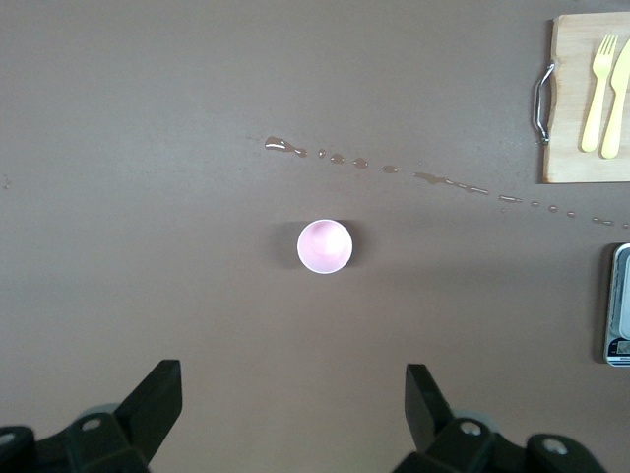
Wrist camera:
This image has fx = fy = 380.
distance camera point column 219, row 147
Answer in cm. around 59.9 cm
I want to know how far point column 294, row 359 is from point column 104, row 113. Answer in cm. around 50.1 cm
How far is point column 426, row 86 from me, looking through this camera (cm)? around 57.8 cm
Tell me how far it is between point column 466, row 92 and point column 555, row 304. Answer in cm. around 37.3 cm
Can you measure point column 426, row 86 to point column 554, row 275 (cm)? around 36.7 cm
Estimate how far from the lens point column 554, row 275 is. Answer in cm. around 61.7 cm
